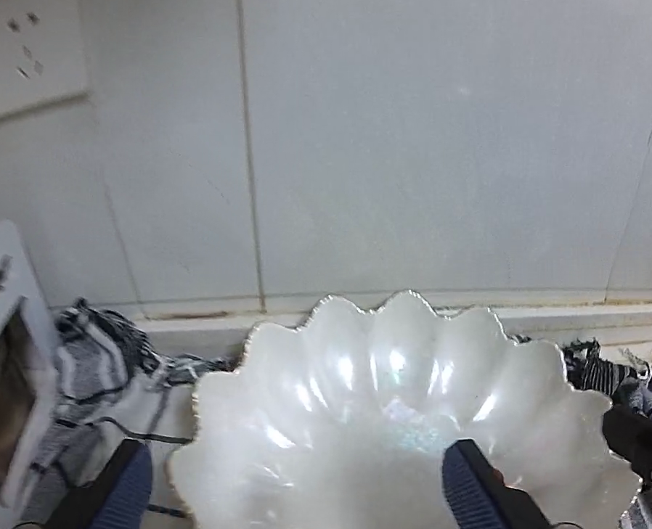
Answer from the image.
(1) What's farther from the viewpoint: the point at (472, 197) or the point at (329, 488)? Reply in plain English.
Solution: Ranking the point at (472, 197) and the point at (329, 488) by depth, the farther comes out as the point at (472, 197).
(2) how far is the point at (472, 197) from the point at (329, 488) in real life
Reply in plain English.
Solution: Going straight from the point at (329, 488) to the point at (472, 197) covers 235 mm.
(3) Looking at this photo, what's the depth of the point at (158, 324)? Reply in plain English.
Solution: The distance between the lens and the point at (158, 324) is 356 mm.
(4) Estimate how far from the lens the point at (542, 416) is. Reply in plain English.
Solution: The point at (542, 416) has a depth from the camera of 289 mm.
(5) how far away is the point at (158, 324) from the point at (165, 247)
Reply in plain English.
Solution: The point at (158, 324) lies at a distance from the point at (165, 247) of about 71 mm.
